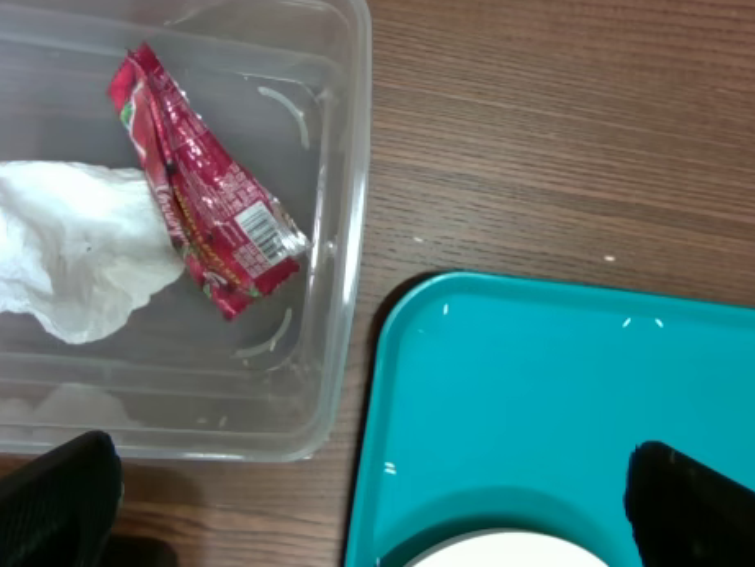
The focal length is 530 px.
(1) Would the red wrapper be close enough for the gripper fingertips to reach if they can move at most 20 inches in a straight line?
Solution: Yep
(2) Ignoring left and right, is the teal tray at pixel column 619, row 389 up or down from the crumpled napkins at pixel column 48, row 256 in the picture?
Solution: Down
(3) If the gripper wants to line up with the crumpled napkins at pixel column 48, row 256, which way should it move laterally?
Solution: Left
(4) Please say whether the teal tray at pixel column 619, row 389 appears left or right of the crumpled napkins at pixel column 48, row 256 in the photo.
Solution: Right
